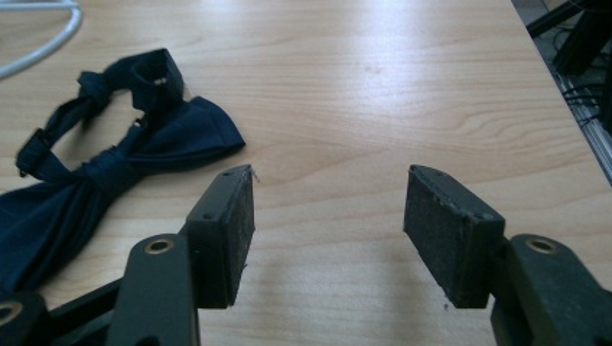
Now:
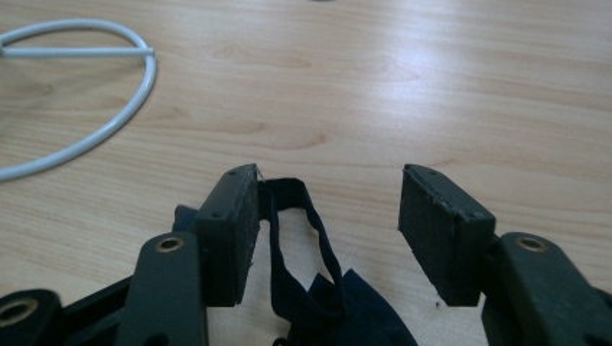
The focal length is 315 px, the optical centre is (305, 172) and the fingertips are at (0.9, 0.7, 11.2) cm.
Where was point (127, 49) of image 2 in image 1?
[49, 4]
